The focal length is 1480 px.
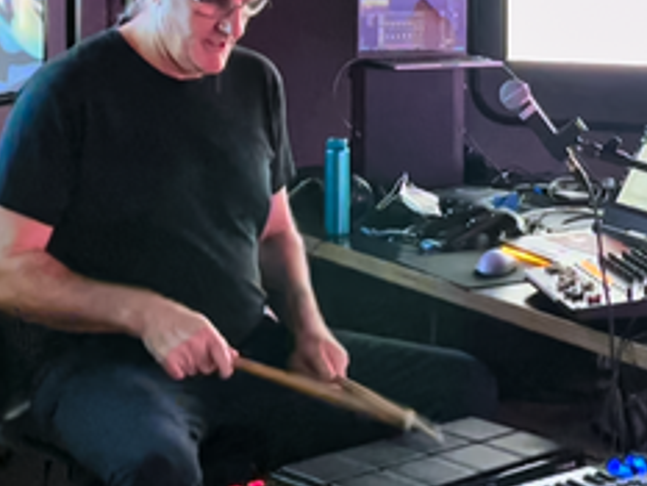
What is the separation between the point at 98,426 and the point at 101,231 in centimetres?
33

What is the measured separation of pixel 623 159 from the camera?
221 cm

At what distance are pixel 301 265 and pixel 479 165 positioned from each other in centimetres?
75

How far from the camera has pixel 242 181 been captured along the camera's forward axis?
244 centimetres

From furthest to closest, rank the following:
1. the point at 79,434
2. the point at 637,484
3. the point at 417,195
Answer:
the point at 417,195, the point at 79,434, the point at 637,484

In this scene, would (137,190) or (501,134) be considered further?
(501,134)

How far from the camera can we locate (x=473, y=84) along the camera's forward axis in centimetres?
363

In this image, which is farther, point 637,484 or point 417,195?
point 417,195

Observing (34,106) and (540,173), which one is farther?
(540,173)

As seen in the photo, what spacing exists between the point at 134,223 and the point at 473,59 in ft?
3.57

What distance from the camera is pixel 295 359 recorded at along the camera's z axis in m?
2.45

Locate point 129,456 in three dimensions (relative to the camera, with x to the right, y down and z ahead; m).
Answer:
(-0.27, 0.29, 2.04)

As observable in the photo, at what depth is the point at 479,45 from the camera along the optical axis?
351 centimetres

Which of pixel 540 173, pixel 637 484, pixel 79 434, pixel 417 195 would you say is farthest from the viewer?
pixel 540 173

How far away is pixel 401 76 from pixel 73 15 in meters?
0.78

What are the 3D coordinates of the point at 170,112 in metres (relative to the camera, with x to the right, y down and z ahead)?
(-0.25, -0.21, 2.37)

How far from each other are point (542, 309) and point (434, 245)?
429mm

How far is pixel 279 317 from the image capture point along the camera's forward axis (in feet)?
8.53

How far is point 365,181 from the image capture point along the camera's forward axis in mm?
2983

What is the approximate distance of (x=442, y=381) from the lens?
244 centimetres

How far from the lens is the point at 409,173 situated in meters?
3.07

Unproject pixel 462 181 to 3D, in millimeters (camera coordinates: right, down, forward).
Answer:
(296, -130, 3145)

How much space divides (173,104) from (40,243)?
323 mm
